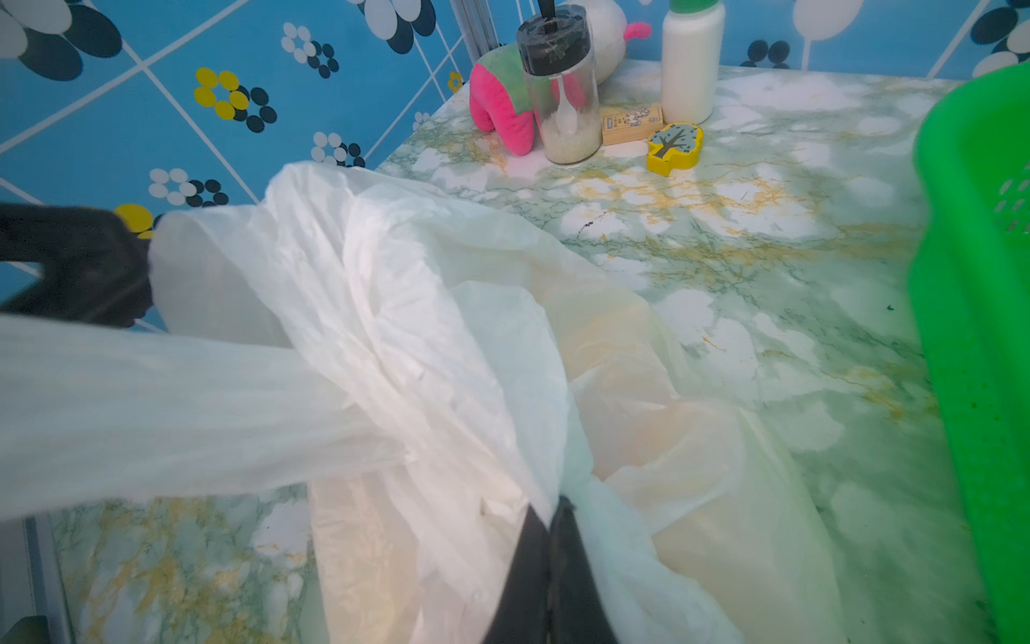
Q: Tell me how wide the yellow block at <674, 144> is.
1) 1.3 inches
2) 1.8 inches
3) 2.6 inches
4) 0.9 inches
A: 2) 1.8 inches
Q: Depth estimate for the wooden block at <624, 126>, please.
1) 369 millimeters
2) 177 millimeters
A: 1) 369 millimeters
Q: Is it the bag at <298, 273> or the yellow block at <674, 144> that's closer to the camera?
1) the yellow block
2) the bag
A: 2) the bag
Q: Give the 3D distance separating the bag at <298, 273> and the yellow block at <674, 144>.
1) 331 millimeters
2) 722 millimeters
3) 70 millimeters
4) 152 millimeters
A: 1) 331 millimeters
